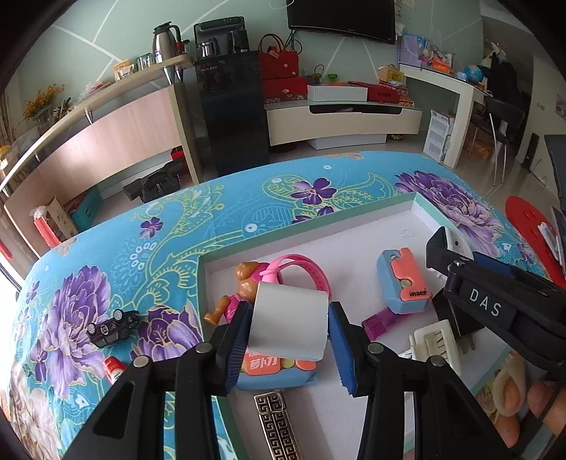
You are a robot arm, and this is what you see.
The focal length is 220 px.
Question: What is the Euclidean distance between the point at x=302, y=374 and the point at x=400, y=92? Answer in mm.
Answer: around 2007 mm

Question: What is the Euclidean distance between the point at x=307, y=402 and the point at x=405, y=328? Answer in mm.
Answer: around 107 mm

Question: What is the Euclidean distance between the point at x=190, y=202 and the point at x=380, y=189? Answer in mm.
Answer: around 291 mm

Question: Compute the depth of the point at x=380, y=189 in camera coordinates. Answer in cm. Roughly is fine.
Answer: around 30 cm

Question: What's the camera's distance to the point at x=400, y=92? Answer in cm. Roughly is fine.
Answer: around 126 cm

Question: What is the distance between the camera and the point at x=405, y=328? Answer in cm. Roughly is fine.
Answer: around 17 cm

